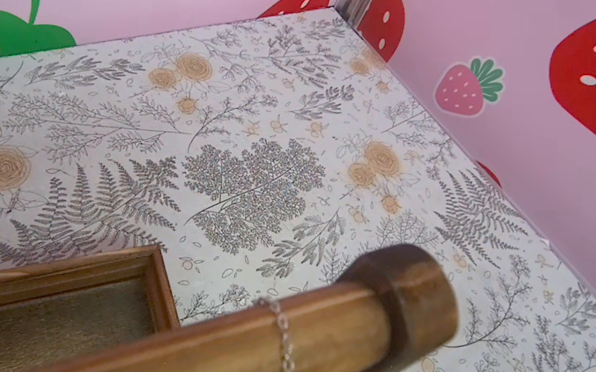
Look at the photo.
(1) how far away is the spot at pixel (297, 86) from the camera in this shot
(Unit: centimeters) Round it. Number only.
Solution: 52
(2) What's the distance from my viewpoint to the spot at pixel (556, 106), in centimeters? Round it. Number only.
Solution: 55
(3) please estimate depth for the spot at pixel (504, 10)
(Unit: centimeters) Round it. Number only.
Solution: 56
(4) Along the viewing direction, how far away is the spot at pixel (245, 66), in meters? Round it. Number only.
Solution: 0.51
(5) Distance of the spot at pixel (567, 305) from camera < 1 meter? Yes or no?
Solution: yes
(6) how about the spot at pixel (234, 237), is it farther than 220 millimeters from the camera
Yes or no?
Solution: yes
